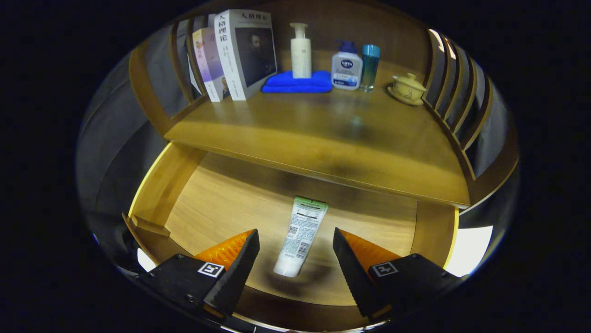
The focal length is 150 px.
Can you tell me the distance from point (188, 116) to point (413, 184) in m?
0.403

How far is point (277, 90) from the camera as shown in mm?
257

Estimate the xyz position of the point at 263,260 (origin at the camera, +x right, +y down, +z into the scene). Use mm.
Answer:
(-51, 167, 190)

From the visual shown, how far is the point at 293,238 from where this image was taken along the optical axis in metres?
0.190

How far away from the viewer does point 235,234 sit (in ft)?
0.723

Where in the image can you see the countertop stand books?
[239, 55]

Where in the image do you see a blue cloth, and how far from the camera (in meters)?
(295, 83), 0.249 meters

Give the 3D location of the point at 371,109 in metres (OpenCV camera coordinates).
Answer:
(0.125, -0.111, 0.215)

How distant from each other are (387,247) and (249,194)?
267mm

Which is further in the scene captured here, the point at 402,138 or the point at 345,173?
the point at 402,138

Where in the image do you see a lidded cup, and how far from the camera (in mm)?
[407, 88], 201 mm

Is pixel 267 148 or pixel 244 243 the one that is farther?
pixel 267 148

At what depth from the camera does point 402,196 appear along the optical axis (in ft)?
0.397

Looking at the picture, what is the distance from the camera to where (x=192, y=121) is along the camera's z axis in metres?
0.232

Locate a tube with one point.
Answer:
(300,236)

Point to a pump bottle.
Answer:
[300,50]

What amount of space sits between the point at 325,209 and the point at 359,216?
0.200ft

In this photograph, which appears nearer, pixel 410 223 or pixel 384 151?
pixel 384 151

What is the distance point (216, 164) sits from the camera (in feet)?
1.042

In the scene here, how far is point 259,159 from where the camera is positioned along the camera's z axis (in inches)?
6.23

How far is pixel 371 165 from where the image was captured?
14.2 centimetres

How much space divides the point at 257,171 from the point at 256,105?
14.5 cm

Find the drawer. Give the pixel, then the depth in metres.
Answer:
[193, 203], 0.256 metres
